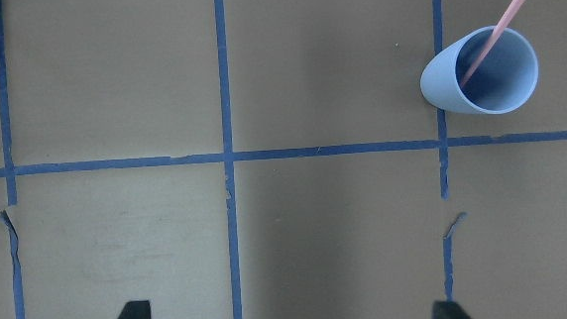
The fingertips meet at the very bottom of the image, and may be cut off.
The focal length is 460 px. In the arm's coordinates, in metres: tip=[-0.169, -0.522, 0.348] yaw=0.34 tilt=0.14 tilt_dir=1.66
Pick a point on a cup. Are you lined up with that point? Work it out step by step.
Cup: at (504, 81)
Where the gripper would land: (256, 204)
Offset right in the picture ≈ 0.245 m
Offset up in the picture ≈ 0.123 m
Picture right, in the arm's axes = (cos(yaw), sin(yaw)) = (cos(0.34), sin(0.34)) = (0.943, 0.333)
Picture up, in the arm's axes = (-sin(yaw), cos(yaw)) = (-0.333, 0.943)
Move = offset right × picture right + offset up × picture up = 0.245 × (0.943, 0.333) + 0.123 × (-0.333, 0.943) = (0.190, 0.198) m
Goal = tip + move = (-0.169, -0.522) + (0.190, 0.198) = (0.021, -0.324) m
Length of the move = √(0.190² + 0.198²) = 0.274 m
Lined up (within 0.02 m)? 0.274 ≥ 0.02, so no
